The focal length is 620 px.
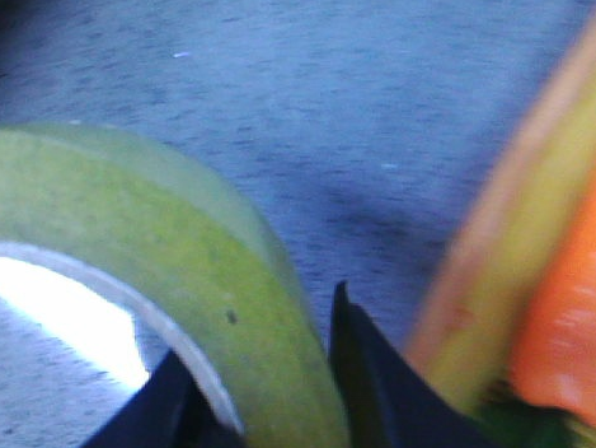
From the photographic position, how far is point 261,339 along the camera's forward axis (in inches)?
3.70

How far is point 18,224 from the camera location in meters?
0.089

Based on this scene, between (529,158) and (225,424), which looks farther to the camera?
(529,158)

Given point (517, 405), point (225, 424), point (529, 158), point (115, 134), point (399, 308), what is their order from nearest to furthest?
point (225, 424) → point (115, 134) → point (529, 158) → point (517, 405) → point (399, 308)

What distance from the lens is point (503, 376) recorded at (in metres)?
0.247

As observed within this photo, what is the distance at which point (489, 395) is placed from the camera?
0.802 ft

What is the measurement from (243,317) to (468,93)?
21.9 cm

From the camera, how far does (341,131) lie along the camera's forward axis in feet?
0.916

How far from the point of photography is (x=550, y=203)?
0.753 feet

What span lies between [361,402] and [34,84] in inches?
9.58

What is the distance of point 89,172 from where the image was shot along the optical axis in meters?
0.090

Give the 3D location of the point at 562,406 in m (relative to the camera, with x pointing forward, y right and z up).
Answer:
(0.238, 0.095, -0.065)

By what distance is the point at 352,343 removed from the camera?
0.330 ft

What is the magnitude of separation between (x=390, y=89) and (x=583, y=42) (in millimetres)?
82

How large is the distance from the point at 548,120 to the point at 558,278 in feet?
0.200

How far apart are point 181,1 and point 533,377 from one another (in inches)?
8.52

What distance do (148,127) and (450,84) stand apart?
13.8 centimetres

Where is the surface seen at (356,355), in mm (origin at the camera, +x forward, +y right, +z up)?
(97, 9, -20)

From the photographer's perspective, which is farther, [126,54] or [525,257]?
[126,54]

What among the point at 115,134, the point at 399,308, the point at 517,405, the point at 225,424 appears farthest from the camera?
the point at 399,308

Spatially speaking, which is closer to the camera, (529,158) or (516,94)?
(529,158)

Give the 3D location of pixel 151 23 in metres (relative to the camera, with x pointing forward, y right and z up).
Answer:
(0.283, -0.068, 0.093)

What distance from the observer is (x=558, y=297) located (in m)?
0.240
